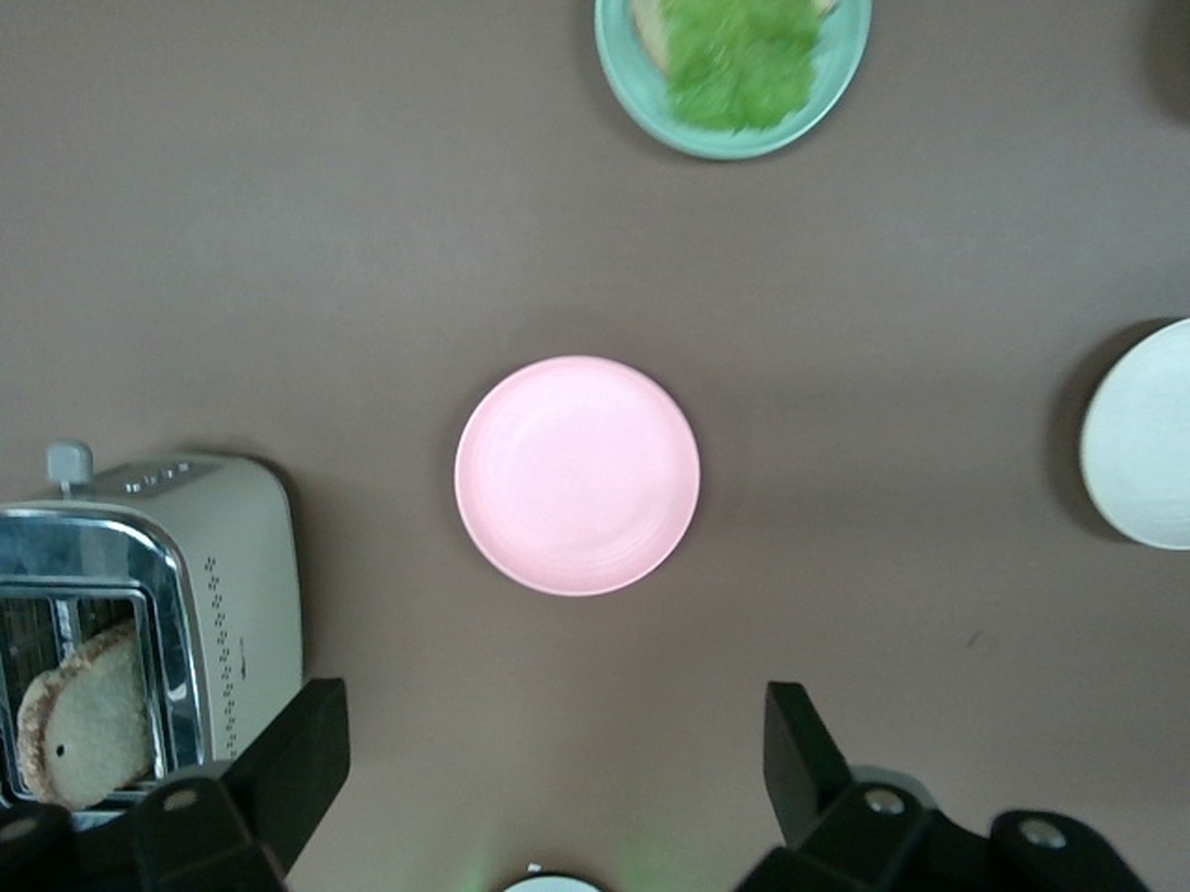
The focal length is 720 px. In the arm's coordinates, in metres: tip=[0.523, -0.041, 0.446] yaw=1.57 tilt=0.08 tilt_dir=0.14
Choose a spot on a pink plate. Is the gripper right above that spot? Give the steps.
Pink plate: pixel (577, 463)
Where the gripper would land: (583, 440)
Offset right in the picture ≈ -0.005 m
Offset up in the picture ≈ -0.020 m
Picture right, in the arm's axes = (cos(yaw), sin(yaw)) = (cos(1.57), sin(1.57)) = (0.001, 1.000)
Picture up, in the arm's axes = (-sin(yaw), cos(yaw)) = (-1.000, 0.001)
Move = offset right × picture right + offset up × picture up = -0.005 × (0.001, 1.000) + (-0.020) × (-1.000, 0.001) = (0.020, -0.005) m
New position = tip + move = (0.523, -0.041) + (0.020, -0.005) = (0.543, -0.046) m
Distance to move = √(0.020² + (-0.005)²) = 0.021 m
Lined up (within 0.02 m)? 0.021 ≥ 0.02, so no
